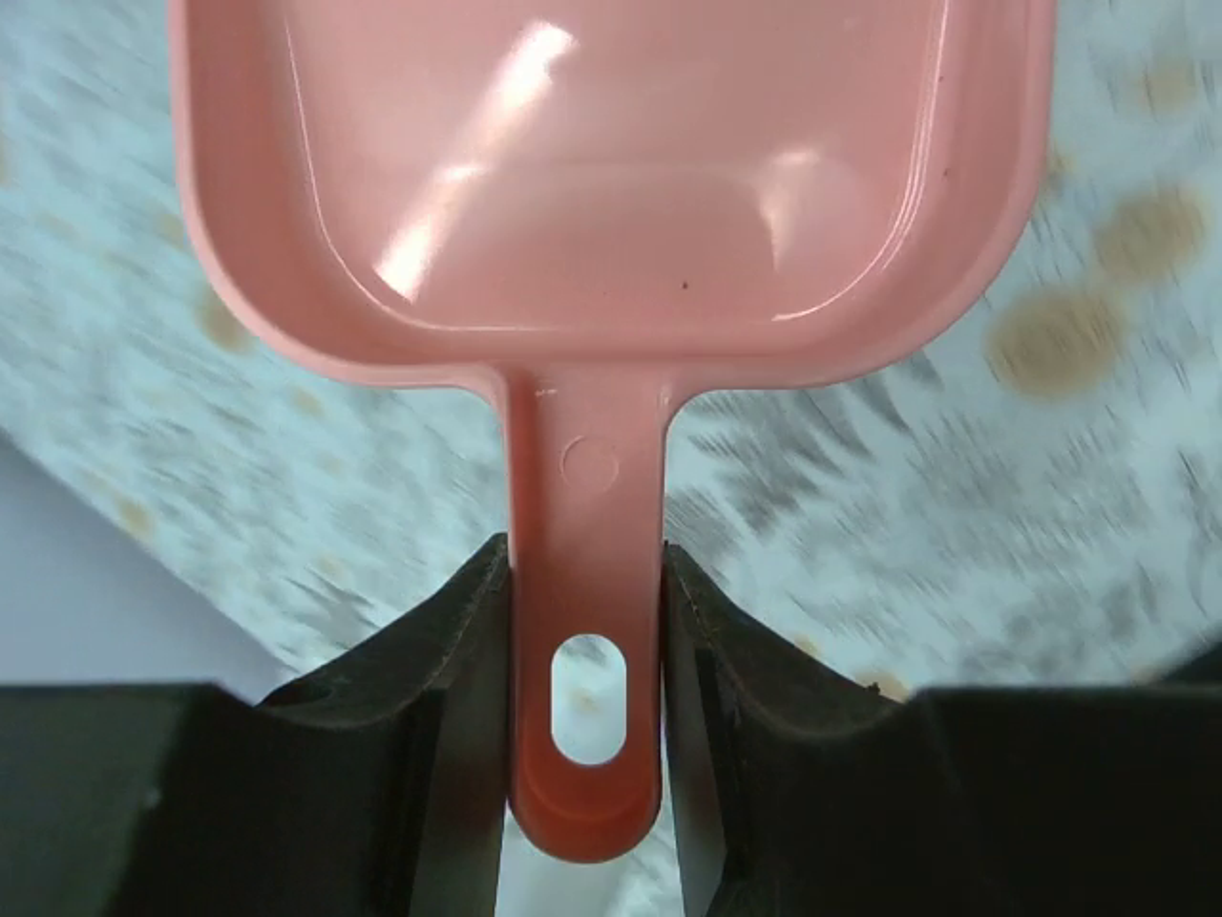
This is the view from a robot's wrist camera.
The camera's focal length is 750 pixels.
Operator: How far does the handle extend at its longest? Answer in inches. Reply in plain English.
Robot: Judging from the image, the handle is about 3.2in long.
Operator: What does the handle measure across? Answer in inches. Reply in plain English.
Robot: Width-wise, the handle comes in at 0.8in.
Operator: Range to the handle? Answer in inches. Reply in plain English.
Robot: The scene depth at the handle is 4.6in.
